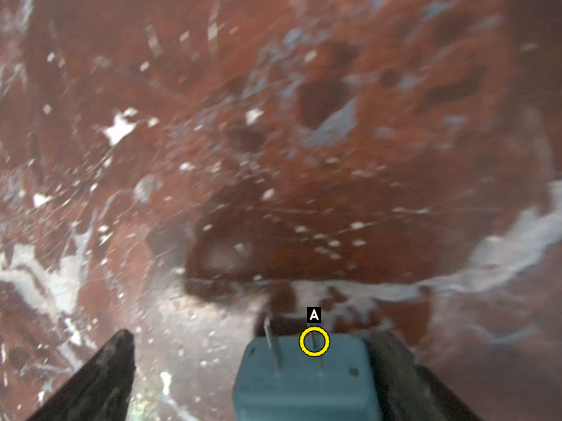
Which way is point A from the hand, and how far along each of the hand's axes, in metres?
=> 0.023 to the right, 0.002 up, 0.001 back
